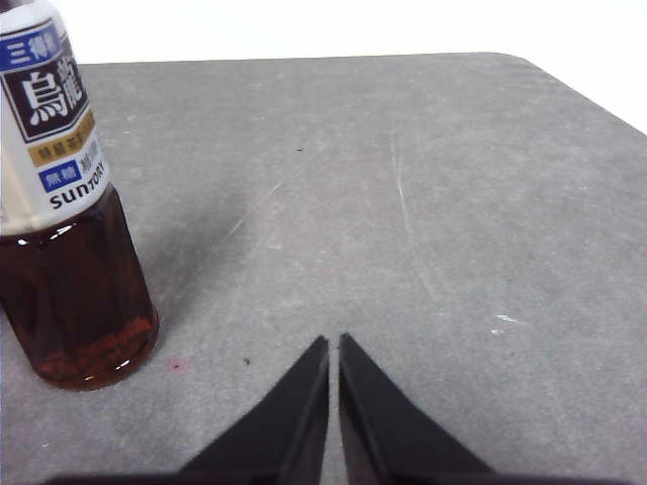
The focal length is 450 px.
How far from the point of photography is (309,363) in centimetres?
10.3

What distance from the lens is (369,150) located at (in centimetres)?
44.7

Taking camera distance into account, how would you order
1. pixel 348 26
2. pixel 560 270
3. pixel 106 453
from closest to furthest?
1. pixel 106 453
2. pixel 560 270
3. pixel 348 26

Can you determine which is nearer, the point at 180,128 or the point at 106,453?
the point at 106,453

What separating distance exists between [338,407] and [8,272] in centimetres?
15.8

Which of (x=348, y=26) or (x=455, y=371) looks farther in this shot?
(x=348, y=26)

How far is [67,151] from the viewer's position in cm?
16.8

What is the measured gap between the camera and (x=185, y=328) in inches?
10.41

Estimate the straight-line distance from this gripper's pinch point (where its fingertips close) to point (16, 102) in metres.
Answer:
0.130

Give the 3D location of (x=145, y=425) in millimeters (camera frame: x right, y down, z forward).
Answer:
(-89, 88, 217)

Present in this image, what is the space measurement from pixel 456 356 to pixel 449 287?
55 mm

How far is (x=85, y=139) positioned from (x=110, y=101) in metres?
0.392

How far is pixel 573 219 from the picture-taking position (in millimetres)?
365

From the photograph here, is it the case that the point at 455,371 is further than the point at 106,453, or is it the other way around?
the point at 455,371

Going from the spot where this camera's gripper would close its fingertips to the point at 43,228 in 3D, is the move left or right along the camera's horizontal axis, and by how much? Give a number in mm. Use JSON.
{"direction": "left", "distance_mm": 111}

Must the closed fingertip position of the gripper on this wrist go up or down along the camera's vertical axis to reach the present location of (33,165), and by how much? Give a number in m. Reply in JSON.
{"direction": "up", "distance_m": 0.056}

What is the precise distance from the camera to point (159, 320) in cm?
26.9

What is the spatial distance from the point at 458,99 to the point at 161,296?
17.00 inches

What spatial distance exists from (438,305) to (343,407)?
0.187 metres

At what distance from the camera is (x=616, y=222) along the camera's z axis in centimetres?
36.3

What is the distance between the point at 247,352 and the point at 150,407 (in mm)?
55

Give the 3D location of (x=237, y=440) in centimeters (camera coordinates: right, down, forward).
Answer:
(-1.5, 3.2, 7.4)

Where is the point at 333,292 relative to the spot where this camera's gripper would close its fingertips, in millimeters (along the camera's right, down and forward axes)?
(0, 3, 169)

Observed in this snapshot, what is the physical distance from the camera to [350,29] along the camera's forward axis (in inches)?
25.76

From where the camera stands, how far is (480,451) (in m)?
0.213

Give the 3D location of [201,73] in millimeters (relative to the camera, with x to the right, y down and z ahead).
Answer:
(-171, -221, 601)

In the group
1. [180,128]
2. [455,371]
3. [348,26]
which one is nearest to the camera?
[455,371]
